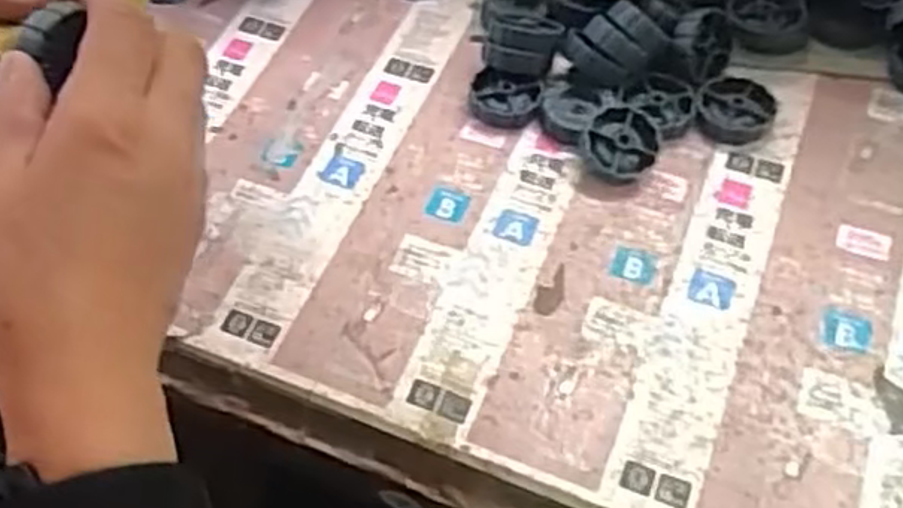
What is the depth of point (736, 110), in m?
0.51
